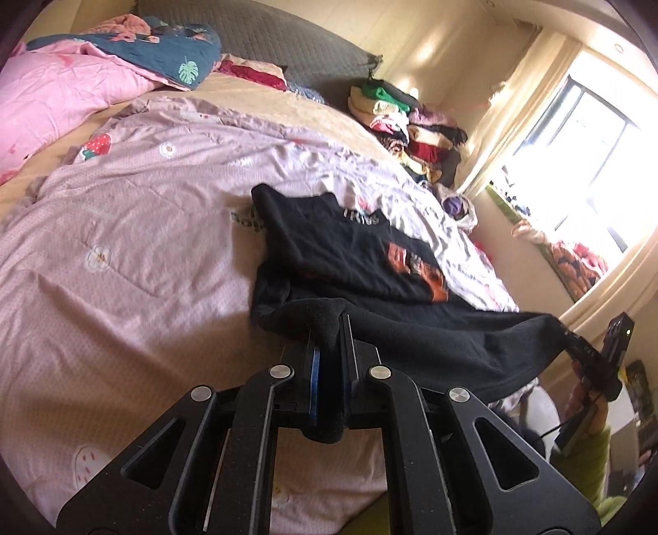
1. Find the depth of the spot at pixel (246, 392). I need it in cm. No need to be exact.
Roughly 7 centimeters
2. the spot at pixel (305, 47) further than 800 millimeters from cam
Yes
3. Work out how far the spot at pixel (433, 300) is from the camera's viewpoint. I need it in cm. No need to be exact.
Roughly 40 centimeters
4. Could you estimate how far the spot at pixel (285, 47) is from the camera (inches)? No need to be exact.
Roughly 54 inches
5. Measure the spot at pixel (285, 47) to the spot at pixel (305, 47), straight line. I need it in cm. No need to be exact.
Roughly 16 centimeters
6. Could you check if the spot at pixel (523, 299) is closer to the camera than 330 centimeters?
Yes
